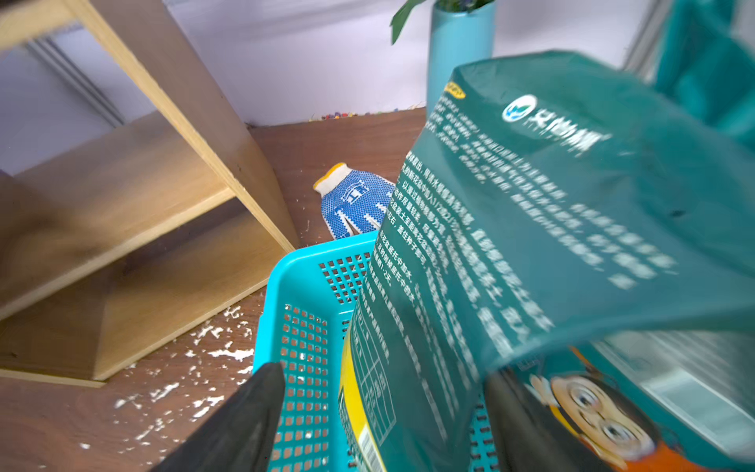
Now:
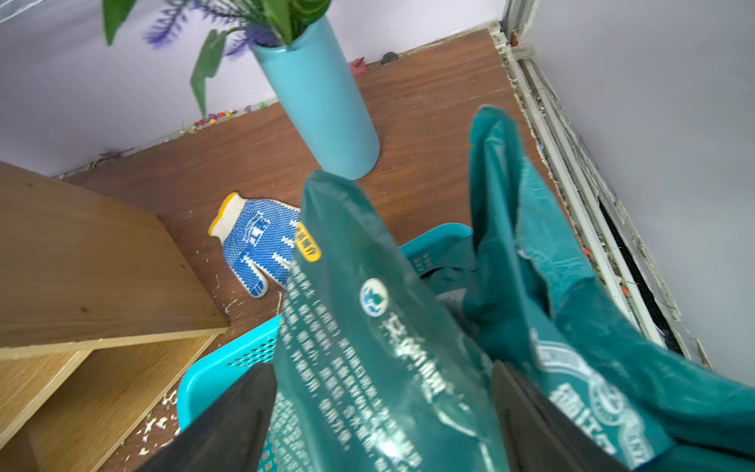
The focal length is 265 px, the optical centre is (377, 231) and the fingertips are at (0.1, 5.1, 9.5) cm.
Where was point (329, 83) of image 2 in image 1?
[478, 55]
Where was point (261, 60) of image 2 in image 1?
[435, 26]
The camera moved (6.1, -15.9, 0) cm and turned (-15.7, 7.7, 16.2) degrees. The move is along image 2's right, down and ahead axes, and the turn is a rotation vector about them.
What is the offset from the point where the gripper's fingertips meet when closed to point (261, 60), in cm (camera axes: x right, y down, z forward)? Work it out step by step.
In image 1: (435, 26)
Lens distortion: small
Corrected for the turn = (435, 26) rotated by (15.7, -7.7, -16.2) degrees = (321, -130)
Disparity in y = -130 - 60 = -190 px
Pixels from centre = -130 - 231 = -361 px
Depth = (focal length × move down - pixels from centre × move ahead) / disparity = (265 × (-15.9) - (-361) × 0) / (-190) = (-4213.5 - 0) / (-190) = -4213.5 / (-190) = 22.2 cm
Right of the camera ≈ -9.8 cm
Down from the camera ≈ -13.4 cm
Offset = (right, down, depth) - fingertips = (-9.8, -13.4, 22.2) - (0.1, 5.1, 9.5) = (-9.9, -18.5, 12.7) cm
Would the fingertips close on that exact spot? no
